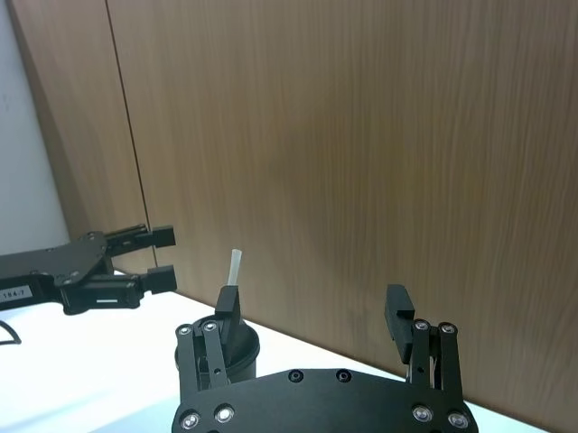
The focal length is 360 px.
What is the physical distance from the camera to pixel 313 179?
17.20 inches

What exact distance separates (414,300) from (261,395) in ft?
1.111

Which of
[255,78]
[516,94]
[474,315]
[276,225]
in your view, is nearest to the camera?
[516,94]

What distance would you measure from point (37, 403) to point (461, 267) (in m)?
0.537

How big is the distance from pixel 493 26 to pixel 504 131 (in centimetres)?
8.7

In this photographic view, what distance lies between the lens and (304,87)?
407 millimetres

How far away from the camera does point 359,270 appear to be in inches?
17.36

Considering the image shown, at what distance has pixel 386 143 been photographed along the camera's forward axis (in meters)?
0.373

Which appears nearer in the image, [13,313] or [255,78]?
[255,78]

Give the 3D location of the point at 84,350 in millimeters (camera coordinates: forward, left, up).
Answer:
(536, 315, -205)

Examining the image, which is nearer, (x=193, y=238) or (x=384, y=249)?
(x=384, y=249)

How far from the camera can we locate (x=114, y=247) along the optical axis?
1.017 ft

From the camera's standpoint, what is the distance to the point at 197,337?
0.484 feet

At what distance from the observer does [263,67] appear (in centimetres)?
43.1

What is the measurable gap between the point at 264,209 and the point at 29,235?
67.2 cm

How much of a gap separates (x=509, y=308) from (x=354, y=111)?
0.842ft

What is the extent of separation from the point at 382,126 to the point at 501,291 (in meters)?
0.206

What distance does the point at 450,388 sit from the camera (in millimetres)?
129

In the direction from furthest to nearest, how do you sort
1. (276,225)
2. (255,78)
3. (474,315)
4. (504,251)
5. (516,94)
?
1. (276,225)
2. (255,78)
3. (474,315)
4. (504,251)
5. (516,94)

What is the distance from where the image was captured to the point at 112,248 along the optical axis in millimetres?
305

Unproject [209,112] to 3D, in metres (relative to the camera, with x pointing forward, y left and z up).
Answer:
(0.504, 0.116, 0.149)

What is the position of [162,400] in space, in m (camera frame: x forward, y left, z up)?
(0.435, 0.159, -0.229)

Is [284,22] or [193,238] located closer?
[284,22]
